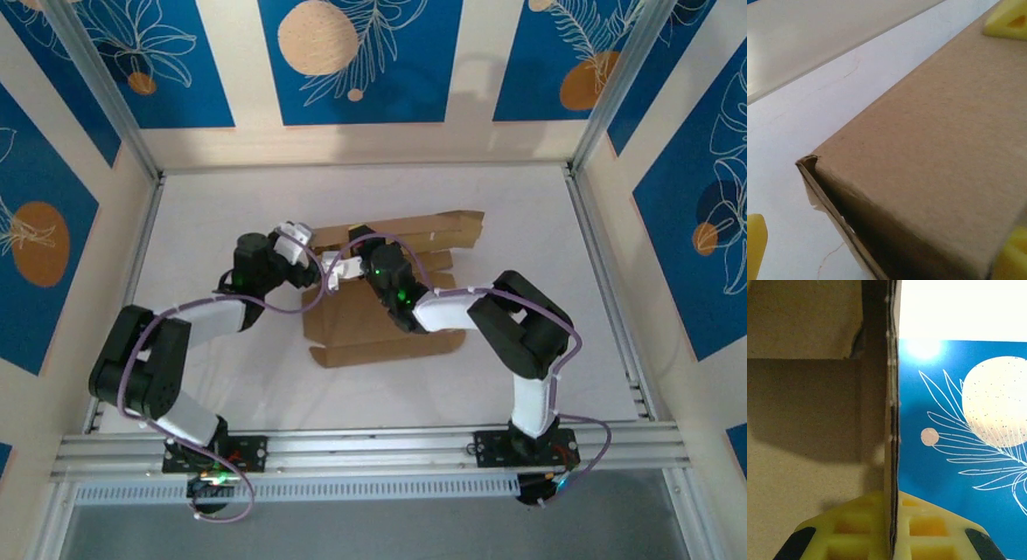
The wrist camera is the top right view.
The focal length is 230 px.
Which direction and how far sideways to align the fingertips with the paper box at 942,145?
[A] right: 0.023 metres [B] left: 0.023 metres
A
